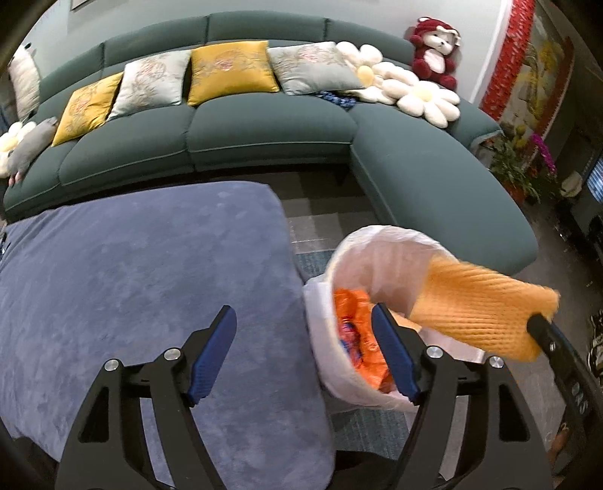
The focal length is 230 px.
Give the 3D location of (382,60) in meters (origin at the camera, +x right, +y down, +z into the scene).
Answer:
(0.528, -1.214, 1.105)

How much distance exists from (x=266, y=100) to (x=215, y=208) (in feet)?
2.33

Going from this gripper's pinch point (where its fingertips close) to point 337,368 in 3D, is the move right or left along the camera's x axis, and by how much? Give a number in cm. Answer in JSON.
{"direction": "right", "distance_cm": 3.3}

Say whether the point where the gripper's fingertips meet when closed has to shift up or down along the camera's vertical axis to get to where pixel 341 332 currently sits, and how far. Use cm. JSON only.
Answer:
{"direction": "down", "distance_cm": 8.0}

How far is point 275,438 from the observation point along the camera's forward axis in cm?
20.8

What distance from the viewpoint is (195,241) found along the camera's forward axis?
0.37 m

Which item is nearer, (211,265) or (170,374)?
(170,374)

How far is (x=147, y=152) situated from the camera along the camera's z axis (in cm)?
70.9

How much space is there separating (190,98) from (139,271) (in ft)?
3.13

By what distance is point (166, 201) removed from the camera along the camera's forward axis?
41.4cm

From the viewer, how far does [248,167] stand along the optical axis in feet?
3.39

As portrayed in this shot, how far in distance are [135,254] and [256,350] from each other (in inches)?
10.57

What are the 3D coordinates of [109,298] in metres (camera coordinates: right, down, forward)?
(-0.315, 0.088, 0.274)

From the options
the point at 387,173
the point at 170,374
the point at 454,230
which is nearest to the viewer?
the point at 170,374

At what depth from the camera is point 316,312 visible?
0.843ft

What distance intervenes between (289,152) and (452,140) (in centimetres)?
84.6

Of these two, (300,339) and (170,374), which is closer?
(170,374)

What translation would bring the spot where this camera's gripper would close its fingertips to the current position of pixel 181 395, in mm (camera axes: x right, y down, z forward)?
(-39, 15, -74)

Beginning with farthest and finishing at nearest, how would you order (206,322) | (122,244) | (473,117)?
(473,117) → (122,244) → (206,322)

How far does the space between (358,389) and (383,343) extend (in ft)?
0.41

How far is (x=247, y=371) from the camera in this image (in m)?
0.26

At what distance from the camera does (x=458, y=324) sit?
0.507ft

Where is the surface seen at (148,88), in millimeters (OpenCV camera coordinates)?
(-738, -752, 738)

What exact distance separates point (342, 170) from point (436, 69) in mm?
1165

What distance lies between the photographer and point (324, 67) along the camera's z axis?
89.6 cm

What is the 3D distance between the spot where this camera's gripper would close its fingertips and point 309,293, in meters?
0.19

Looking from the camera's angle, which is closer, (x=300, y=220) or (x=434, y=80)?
(x=300, y=220)
